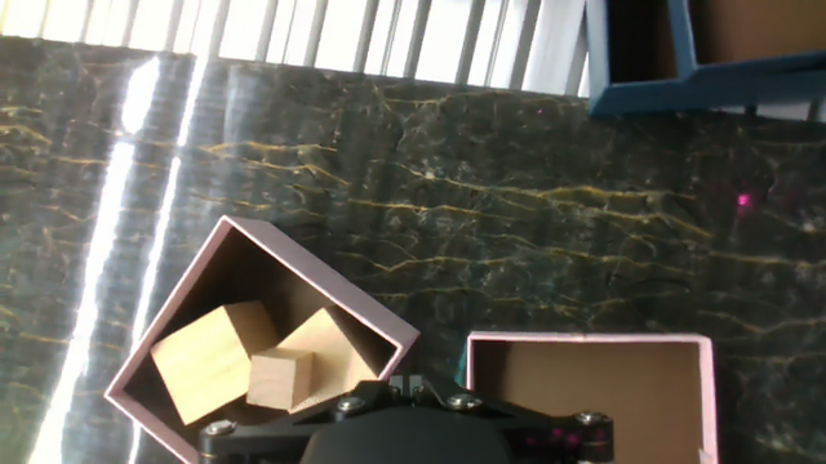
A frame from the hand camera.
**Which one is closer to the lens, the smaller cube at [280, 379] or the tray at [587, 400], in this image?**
the smaller cube

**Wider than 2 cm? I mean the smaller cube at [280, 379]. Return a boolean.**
true

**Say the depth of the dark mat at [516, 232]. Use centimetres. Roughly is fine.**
about 42 cm

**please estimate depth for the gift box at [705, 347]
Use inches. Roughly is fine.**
about 15 in

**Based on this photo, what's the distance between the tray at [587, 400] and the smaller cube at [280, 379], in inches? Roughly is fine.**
about 8 in

